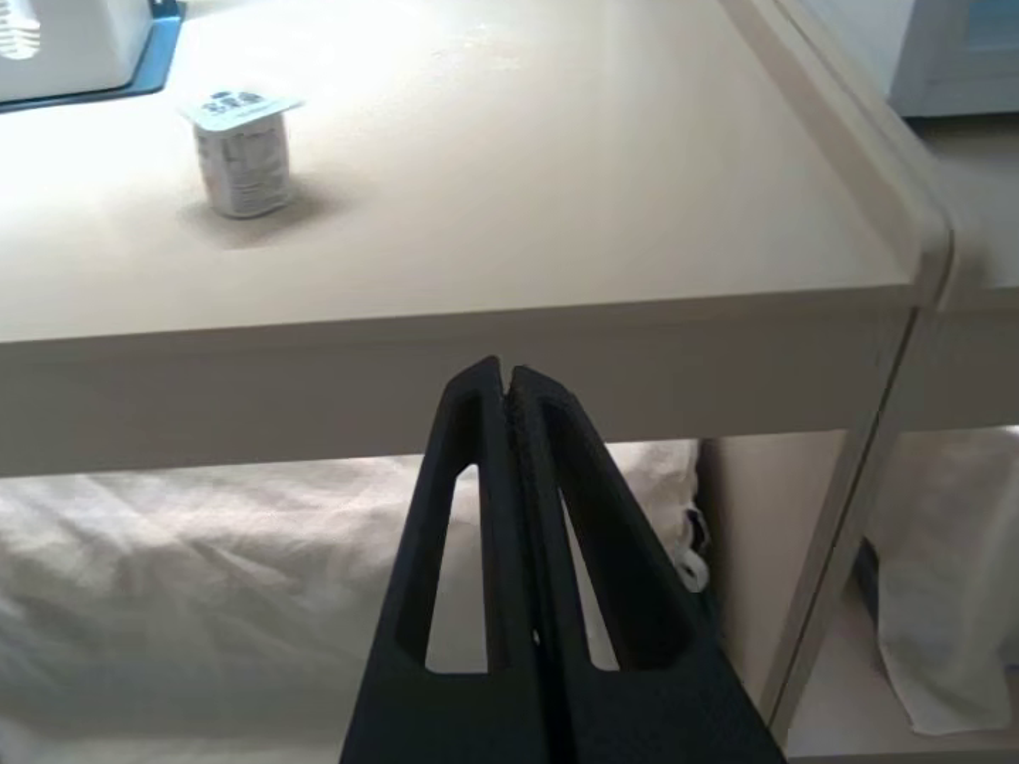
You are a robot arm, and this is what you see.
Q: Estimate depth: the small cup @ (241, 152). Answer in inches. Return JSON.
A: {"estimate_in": 20}
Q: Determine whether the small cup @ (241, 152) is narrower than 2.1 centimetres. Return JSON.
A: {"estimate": false}
